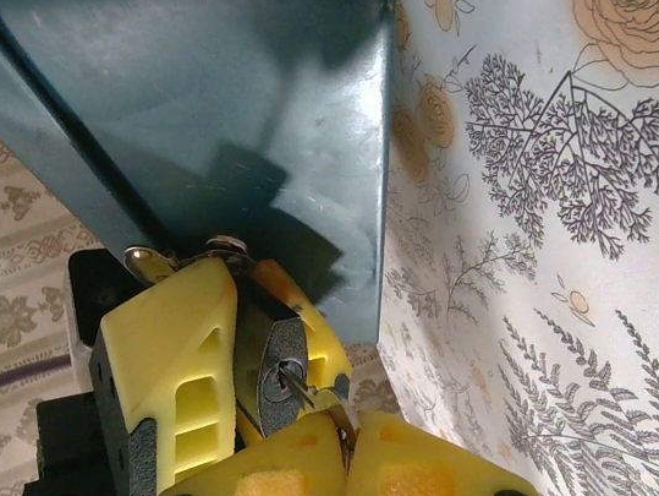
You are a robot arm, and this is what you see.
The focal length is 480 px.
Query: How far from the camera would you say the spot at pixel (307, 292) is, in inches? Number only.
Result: 5.8
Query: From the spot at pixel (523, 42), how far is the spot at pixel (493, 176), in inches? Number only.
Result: 2.0
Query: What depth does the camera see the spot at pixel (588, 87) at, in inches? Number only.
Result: 4.3
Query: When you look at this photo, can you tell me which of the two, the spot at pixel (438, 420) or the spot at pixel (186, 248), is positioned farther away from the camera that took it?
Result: spot at pixel (438, 420)
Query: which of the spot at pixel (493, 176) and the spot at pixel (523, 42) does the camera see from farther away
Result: spot at pixel (493, 176)
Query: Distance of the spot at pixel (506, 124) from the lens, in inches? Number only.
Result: 5.7
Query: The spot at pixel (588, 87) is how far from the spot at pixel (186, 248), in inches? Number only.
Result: 4.1
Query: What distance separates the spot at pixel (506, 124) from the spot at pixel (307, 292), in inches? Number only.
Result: 3.1
